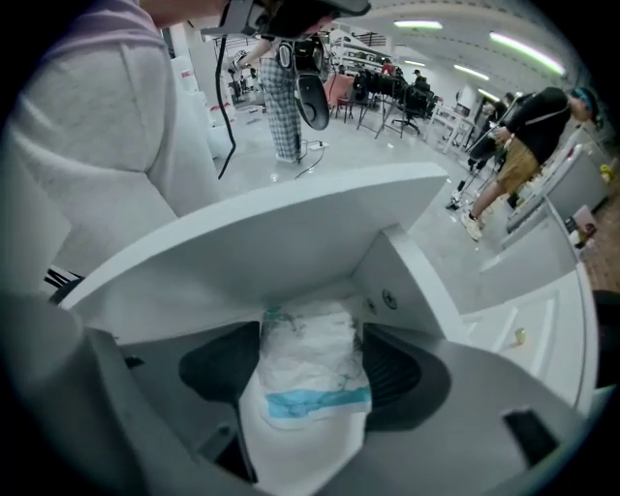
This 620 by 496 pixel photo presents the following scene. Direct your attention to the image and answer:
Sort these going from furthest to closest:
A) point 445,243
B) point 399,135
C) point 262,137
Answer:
point 399,135
point 262,137
point 445,243

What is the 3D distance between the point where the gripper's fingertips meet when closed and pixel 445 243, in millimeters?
1288

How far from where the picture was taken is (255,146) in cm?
150.2

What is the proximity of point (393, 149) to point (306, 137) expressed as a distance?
1.18m

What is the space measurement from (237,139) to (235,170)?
88.9cm

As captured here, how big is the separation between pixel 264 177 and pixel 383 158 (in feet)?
4.38

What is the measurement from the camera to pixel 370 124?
2033mm

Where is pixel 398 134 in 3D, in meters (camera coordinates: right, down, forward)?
(1.561, -2.041, 1.959)

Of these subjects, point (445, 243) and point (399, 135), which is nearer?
point (445, 243)

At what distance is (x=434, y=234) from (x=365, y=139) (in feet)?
5.34

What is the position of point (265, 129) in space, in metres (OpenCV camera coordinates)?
(-0.669, -1.797, 1.778)

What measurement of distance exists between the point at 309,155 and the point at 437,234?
1.40 meters

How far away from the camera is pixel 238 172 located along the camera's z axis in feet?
4.13

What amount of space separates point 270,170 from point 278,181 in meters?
0.20

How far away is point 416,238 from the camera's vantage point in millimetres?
895

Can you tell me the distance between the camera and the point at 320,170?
1.25 m

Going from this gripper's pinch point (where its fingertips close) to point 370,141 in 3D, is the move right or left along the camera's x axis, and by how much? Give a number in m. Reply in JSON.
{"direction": "right", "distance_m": 0.821}

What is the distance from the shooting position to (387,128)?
2052 mm

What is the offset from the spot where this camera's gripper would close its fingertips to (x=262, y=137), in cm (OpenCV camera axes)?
(-65.0, -157.0, 153.2)

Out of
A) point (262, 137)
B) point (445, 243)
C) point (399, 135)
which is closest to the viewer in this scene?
point (445, 243)

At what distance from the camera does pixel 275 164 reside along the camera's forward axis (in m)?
1.31

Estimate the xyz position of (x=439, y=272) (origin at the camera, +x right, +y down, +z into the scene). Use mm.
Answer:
(845, 155, 770)

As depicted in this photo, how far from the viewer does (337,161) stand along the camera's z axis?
52.69 inches

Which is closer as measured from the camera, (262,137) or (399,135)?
(262,137)

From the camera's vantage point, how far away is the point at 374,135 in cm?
179.7
